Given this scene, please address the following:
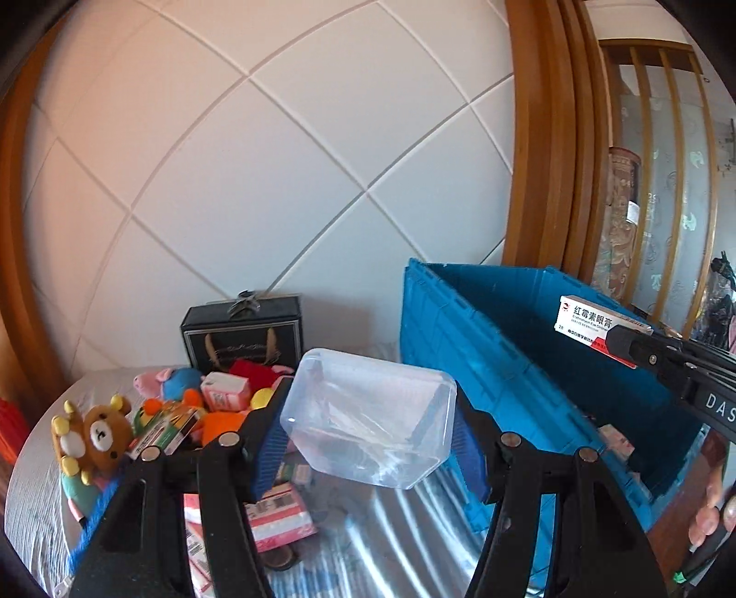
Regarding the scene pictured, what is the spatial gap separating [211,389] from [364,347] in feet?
1.489

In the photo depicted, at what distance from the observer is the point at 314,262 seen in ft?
2.204

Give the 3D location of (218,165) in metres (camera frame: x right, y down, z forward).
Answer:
(-0.329, -0.324, 0.504)

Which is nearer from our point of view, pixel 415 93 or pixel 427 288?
pixel 427 288

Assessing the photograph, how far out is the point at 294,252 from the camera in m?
0.647

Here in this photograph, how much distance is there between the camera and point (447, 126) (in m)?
0.614

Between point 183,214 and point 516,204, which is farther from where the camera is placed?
point 516,204

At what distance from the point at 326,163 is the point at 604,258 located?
1.085 m

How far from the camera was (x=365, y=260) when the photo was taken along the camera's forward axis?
71.0cm

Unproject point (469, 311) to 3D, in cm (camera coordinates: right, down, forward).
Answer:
(12.7, 0.0, 33.6)

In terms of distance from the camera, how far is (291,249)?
64.2cm

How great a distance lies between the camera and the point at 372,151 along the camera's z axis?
0.598m

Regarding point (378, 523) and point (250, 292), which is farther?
point (250, 292)

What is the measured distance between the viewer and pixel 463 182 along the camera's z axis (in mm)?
698

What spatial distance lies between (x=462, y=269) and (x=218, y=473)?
23.11 inches

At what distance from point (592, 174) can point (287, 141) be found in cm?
94.9

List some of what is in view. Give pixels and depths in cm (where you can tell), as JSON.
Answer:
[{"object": "white table", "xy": [37, 497]}, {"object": "blue crate", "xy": [506, 368], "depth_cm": 25.1}, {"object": "clear plastic box", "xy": [368, 419]}]

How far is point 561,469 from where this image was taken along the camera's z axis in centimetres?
6.0
